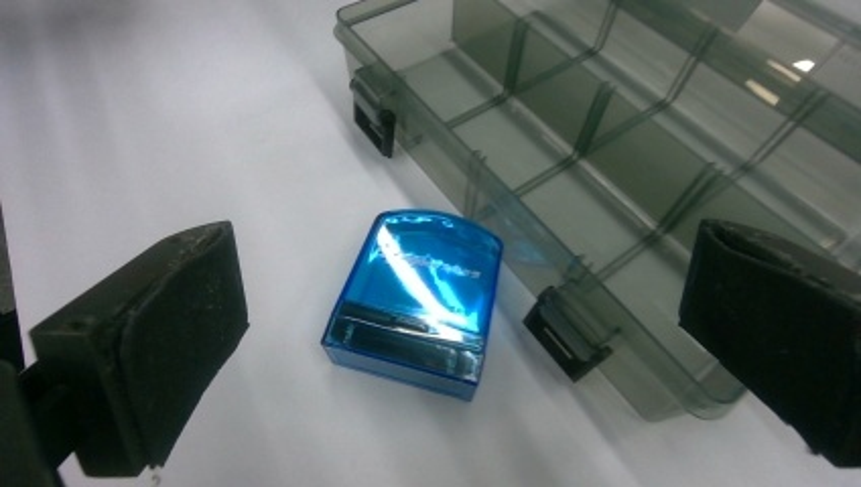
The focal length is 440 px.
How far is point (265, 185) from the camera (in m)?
0.192
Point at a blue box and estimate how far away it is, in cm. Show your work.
Pixel: (417, 299)
Edge pixels: (395, 378), (441, 212)
Size in pixels = √((441 - 395)² + (378 - 212)²) = 172 px
True size ≈ 6.1 cm
Distance from the camera = focal length · true size / size in pixels = 440 · 6.1 / 172 = 15.6 cm
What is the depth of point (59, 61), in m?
0.234
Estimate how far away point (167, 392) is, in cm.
6.4
